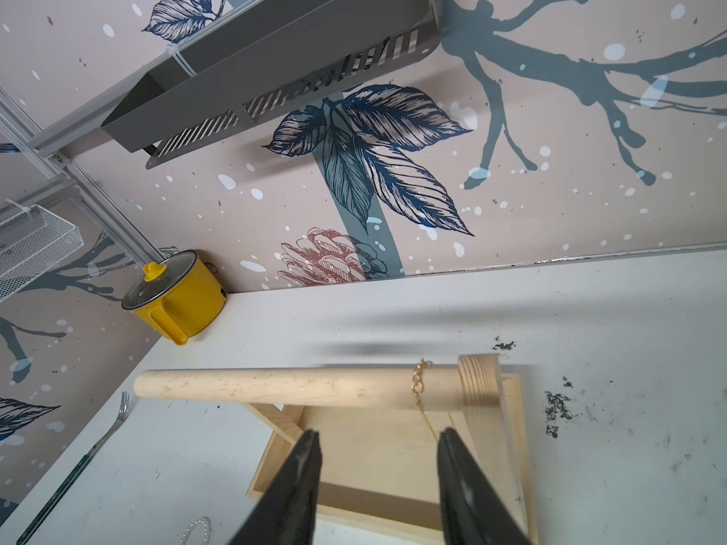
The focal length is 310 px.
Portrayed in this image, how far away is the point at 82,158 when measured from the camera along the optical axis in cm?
66.4

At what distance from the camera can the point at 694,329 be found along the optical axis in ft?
1.06

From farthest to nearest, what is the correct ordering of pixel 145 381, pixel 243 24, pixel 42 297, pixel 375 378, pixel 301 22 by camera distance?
pixel 42 297 > pixel 243 24 > pixel 301 22 > pixel 145 381 > pixel 375 378

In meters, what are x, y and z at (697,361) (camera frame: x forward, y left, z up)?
(0.301, -0.348, -0.087)

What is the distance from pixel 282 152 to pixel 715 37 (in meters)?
0.54

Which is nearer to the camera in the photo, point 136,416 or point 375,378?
point 375,378

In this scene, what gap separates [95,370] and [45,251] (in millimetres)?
268

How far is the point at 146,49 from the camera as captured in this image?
1.561 ft

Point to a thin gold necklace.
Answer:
[418, 383]

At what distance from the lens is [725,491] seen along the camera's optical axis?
0.774 feet

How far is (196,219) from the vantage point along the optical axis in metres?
0.69

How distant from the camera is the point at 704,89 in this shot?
1.016 feet

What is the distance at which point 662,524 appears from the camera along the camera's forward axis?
238mm

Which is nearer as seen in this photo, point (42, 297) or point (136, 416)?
point (136, 416)

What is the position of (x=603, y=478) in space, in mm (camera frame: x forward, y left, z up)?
(271, -221, -177)

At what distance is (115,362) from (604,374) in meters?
0.94

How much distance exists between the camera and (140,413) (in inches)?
23.37

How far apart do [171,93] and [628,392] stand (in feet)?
1.80
